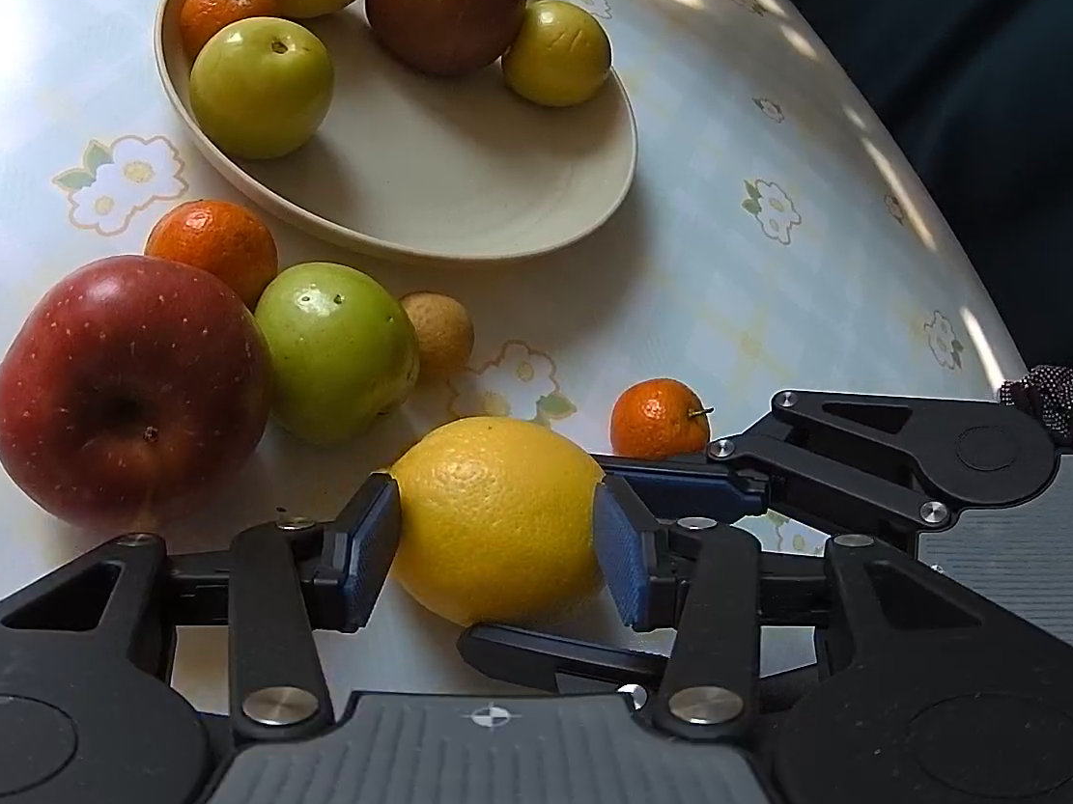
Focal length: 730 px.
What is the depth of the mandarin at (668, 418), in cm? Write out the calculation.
Real size ≈ 3.3 cm
Edges: (610, 418), (708, 418)
Apparent size = 708 - 610 = 98 px
Depth = focal length × real size / apparent size = 730 × 3.3 / 98 = 24.6 cm
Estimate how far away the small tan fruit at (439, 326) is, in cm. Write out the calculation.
Real size ≈ 2.6 cm
Edges: (431, 292), (452, 375)
Apparent size = √((452 - 431)² + (375 - 292)²) = 86 px
Depth = focal length × real size / apparent size = 730 × 2.6 / 86 = 22.1 cm
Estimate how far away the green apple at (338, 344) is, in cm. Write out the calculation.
Real size ≈ 4.6 cm
Edges: (322, 262), (356, 436)
Apparent size = √((356 - 322)² + (436 - 262)²) = 177 px
Depth = focal length × real size / apparent size = 730 × 4.6 / 177 = 19.0 cm
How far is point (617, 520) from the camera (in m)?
0.126
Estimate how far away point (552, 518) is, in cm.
15.2
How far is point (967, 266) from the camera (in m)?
0.459
